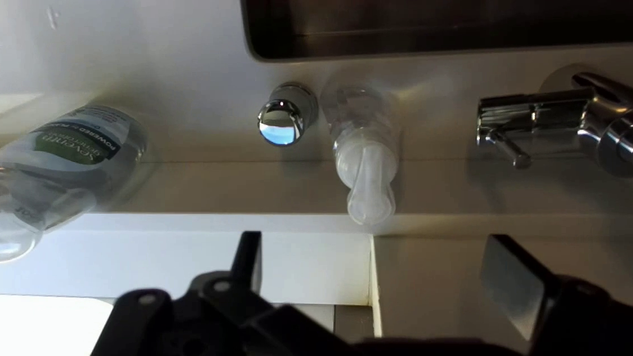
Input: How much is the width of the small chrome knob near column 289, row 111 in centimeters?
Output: 3.9 centimeters.
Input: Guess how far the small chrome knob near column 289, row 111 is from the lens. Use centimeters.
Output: 33.7 centimeters.
